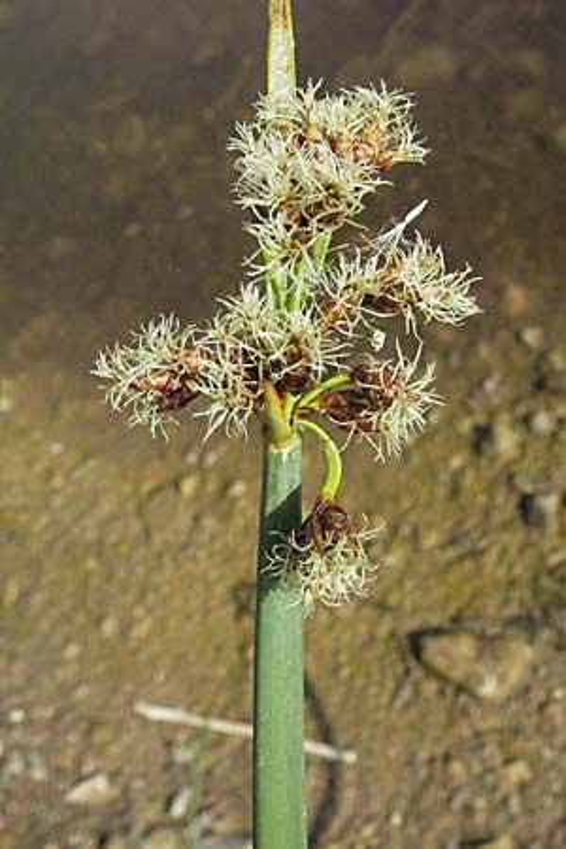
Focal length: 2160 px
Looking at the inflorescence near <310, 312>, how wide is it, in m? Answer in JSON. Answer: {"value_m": 0.053}
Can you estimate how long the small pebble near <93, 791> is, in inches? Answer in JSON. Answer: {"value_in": 0.6}
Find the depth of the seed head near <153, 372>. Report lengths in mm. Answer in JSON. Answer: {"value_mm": 314}
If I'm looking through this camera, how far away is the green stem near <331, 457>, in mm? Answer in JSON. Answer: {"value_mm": 309}
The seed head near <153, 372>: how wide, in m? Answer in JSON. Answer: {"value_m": 0.014}
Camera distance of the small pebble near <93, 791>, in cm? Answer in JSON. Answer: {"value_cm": 58.8}
